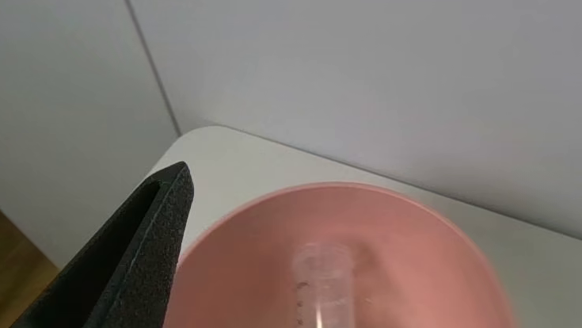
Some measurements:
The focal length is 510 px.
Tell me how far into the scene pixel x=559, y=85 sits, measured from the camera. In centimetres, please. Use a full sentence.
The camera is separated from pixel x=559, y=85 by 23.2 centimetres.
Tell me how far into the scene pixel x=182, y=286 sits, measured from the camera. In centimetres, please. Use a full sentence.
The camera is separated from pixel x=182, y=286 by 22.7 centimetres.
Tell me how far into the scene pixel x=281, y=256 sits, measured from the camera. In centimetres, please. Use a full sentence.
The camera is separated from pixel x=281, y=256 by 26.6 centimetres.
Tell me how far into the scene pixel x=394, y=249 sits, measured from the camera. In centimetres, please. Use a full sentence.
The camera is separated from pixel x=394, y=249 by 25.8 centimetres.
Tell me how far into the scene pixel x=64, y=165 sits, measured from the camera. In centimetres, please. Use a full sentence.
The camera is separated from pixel x=64, y=165 by 57.1 centimetres.
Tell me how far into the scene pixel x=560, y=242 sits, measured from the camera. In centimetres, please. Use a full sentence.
The camera is separated from pixel x=560, y=242 by 29.8 centimetres.
